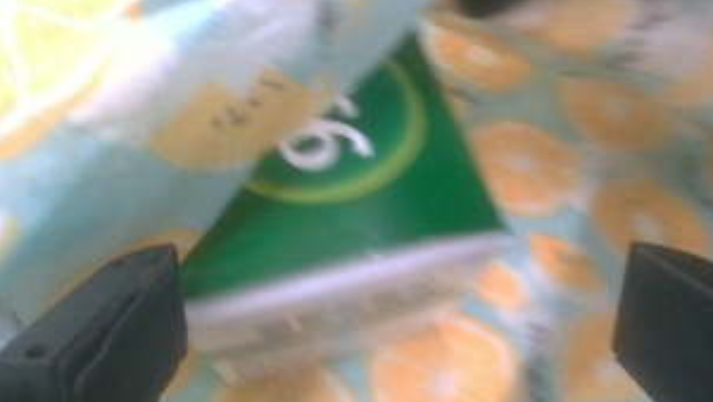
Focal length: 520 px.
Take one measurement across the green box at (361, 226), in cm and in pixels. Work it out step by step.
Actual size ≈ 8.1 cm
Edge pixels: (209, 355), (463, 140)
Apparent size = √((463 - 209)² + (355 - 140)²) = 333 px
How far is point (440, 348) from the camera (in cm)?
17.5
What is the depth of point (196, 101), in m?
0.092
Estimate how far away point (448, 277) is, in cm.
12.5
